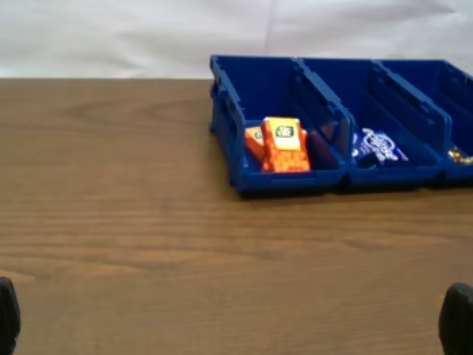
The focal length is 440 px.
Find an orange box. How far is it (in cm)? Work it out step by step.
Pixel: (285, 137)
Opposite edges: (264, 145), (306, 144)
Apparent size = √((306 − 264)² + (145 − 144)²) = 42 px
Physical size ≈ 4.0 cm
Depth = focal length × physical size ÷ apparent size = 440 × 4.0 ÷ 42 = 41.9 cm
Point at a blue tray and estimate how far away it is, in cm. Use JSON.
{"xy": [414, 99], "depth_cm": 44.1}
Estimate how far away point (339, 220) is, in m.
0.390
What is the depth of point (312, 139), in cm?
43.4
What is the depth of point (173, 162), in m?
0.446
